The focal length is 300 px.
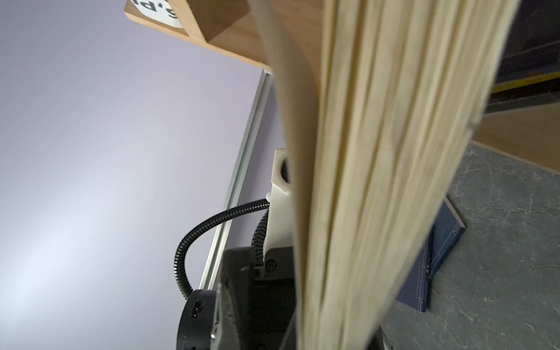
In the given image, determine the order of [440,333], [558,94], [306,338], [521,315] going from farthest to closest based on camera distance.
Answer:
[440,333] > [521,315] > [558,94] > [306,338]

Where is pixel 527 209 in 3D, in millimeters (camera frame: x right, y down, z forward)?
(325, 43, 350)

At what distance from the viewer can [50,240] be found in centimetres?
73.2

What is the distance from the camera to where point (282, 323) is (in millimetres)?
200

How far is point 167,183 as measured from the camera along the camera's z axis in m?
0.727

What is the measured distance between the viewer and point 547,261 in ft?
1.030

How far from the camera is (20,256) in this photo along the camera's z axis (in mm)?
732

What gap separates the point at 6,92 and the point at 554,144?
0.954 meters

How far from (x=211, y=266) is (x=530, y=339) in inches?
23.49

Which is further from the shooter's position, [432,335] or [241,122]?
[241,122]

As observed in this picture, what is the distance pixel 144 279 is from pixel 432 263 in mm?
617

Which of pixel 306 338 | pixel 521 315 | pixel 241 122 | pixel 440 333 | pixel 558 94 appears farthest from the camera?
pixel 241 122

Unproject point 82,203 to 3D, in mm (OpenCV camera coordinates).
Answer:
(-413, 50, 726)

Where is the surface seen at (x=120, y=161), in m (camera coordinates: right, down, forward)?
(-0.341, -0.033, 0.719)

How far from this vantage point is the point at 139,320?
0.758 metres

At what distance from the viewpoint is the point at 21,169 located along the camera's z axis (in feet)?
2.339

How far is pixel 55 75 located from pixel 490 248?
87.8 cm

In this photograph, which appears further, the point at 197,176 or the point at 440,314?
the point at 197,176

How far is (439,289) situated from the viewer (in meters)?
0.493

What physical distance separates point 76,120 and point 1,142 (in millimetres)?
141

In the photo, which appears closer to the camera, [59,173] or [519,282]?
[519,282]

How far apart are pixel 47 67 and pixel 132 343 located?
0.586 metres

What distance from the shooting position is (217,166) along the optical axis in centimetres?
72.5
